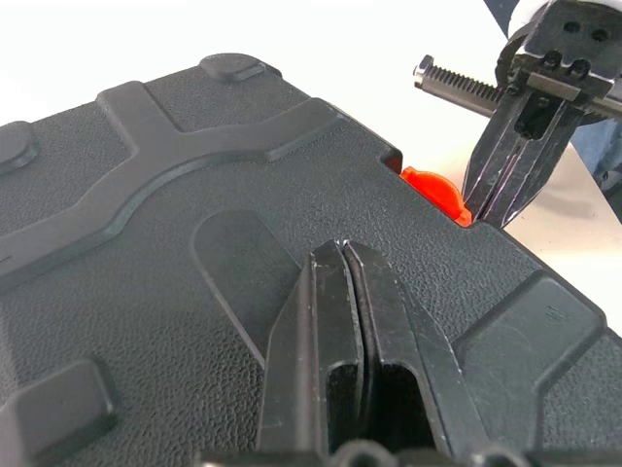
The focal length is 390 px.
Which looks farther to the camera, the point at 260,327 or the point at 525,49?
the point at 525,49

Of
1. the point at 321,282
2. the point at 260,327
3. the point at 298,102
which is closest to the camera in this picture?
the point at 321,282

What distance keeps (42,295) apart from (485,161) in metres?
0.149

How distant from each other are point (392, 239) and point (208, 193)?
62 mm

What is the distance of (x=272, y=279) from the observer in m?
0.105

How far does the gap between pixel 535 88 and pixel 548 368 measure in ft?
0.327

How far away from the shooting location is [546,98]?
0.139 meters

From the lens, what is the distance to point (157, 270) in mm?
109

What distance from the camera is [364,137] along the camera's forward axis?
0.143 m

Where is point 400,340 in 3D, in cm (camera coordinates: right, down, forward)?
(1.4, 1.7, 6.1)

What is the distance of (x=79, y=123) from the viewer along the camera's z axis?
0.517 feet

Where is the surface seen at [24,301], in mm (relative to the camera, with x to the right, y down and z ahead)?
(-78, 18, 105)

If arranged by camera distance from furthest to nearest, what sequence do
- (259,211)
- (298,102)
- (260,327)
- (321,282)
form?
(298,102), (259,211), (260,327), (321,282)

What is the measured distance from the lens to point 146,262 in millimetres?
111

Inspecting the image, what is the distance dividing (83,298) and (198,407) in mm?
45

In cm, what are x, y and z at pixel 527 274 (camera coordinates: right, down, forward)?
(6.1, 1.1, 10.8)

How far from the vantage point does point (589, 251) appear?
165mm

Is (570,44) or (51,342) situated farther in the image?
(570,44)

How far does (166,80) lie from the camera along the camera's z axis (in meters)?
0.172

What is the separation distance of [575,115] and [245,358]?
0.457 ft

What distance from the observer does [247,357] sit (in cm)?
9.3

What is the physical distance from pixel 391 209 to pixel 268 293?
4.7cm

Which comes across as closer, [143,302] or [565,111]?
[143,302]
